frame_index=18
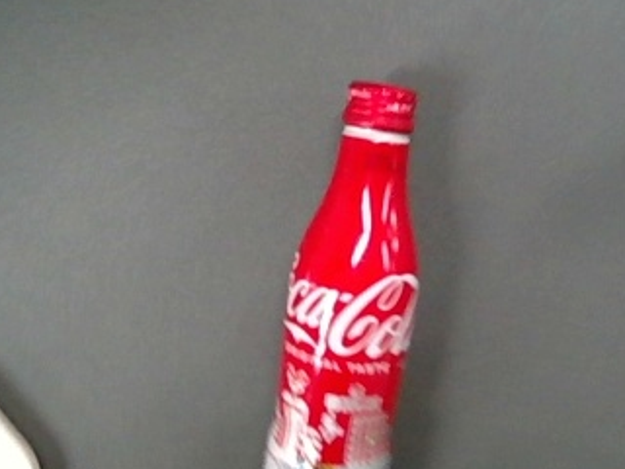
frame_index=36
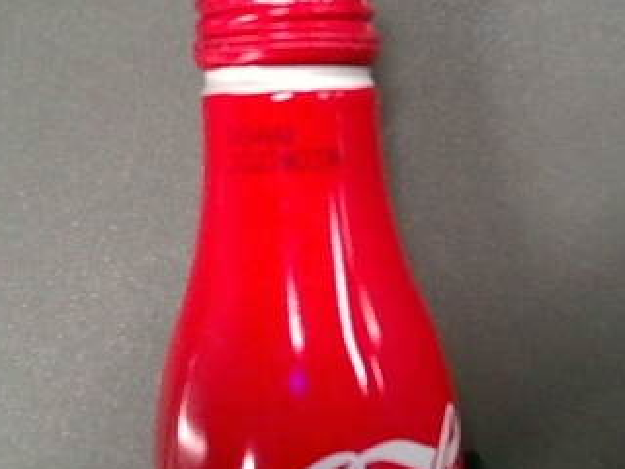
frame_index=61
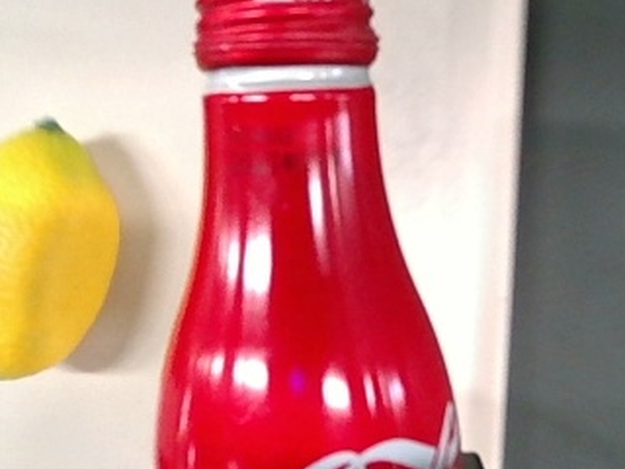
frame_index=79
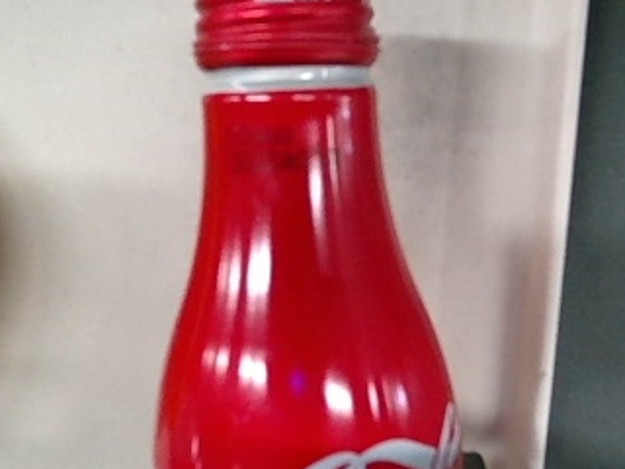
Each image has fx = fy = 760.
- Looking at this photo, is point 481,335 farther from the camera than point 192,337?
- yes
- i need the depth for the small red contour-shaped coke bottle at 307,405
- 10.0 cm
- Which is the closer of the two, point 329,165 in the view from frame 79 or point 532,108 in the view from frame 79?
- point 329,165 in the view from frame 79
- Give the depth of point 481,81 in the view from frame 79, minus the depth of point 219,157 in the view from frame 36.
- 5.7 cm
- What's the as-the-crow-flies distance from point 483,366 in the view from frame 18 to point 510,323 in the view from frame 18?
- 2.3 cm
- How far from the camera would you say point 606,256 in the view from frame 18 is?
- 31.2 cm
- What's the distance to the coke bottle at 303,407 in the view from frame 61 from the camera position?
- 10.2 cm
